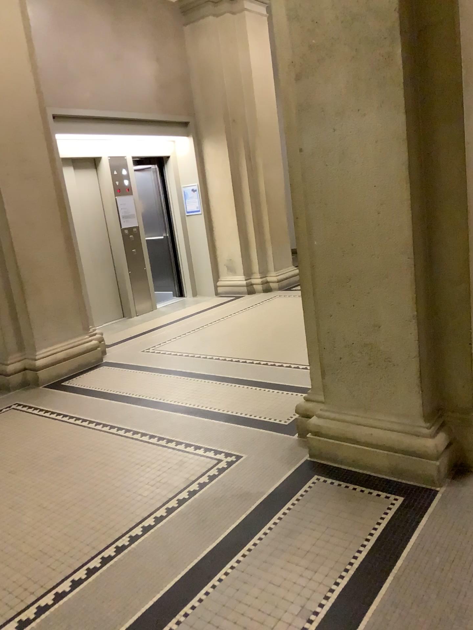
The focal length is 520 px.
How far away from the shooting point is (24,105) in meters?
4.65

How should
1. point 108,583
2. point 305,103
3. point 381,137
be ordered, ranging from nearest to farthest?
point 108,583 → point 381,137 → point 305,103

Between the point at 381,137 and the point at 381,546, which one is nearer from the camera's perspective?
the point at 381,546

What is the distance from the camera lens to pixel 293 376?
4.21 m

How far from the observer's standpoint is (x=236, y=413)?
360 cm

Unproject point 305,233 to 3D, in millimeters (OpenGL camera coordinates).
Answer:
(358, 380, -2668)

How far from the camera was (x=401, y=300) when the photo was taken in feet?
8.03

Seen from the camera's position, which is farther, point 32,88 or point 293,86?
point 32,88

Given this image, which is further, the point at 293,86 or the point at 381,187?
the point at 293,86

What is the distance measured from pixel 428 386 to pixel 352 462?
55 centimetres

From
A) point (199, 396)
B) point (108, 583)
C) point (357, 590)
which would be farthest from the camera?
point (199, 396)

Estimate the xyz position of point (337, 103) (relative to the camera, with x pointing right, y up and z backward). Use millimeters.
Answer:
(467, 936, -2387)

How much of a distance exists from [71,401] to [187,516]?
6.95 ft

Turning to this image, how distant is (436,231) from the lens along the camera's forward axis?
246 cm

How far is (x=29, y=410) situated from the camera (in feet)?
13.7

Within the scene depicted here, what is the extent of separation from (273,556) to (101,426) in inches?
76.5

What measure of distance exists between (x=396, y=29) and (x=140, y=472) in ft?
8.31

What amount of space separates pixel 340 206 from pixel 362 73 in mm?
586

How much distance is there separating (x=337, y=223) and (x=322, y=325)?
544 millimetres

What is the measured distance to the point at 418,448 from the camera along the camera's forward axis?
249cm

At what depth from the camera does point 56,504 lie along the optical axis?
8.90 ft

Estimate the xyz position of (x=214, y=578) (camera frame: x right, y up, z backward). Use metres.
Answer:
(-0.08, -1.05, -2.03)

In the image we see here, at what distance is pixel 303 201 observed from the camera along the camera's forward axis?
2.65 meters
